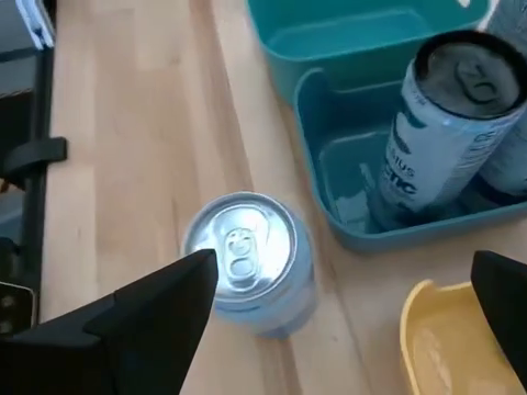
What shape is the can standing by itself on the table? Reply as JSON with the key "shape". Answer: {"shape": "cylinder"}
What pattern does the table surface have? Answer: Light wood grain with darker streaks
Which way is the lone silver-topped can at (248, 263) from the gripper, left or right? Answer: Left
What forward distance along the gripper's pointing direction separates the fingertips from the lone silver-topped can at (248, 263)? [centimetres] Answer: Approximately 4.8 centimeters
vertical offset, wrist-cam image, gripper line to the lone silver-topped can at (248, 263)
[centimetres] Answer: 3.0 centimeters down
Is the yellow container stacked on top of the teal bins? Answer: No, the yellow container sits apart from the teal bins.
